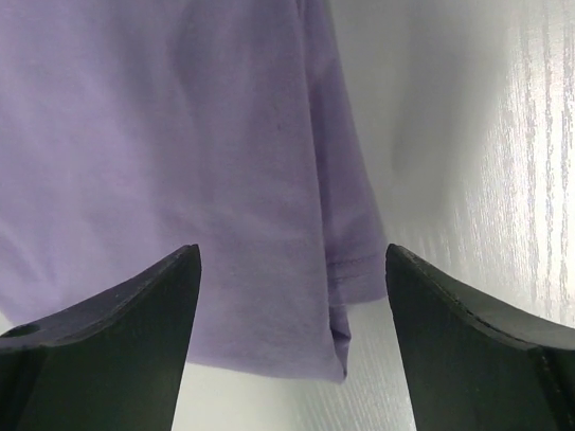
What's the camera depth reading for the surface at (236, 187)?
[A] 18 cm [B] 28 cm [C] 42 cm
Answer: A
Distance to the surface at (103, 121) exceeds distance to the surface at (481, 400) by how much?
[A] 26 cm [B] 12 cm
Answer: B
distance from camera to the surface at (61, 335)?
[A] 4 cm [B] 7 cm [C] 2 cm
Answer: B
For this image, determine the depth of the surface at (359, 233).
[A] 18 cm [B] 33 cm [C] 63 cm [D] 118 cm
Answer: A
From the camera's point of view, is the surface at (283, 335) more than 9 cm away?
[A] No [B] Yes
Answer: B
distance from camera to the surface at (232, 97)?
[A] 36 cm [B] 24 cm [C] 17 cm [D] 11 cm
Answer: C
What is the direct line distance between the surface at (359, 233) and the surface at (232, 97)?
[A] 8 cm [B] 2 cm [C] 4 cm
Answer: A
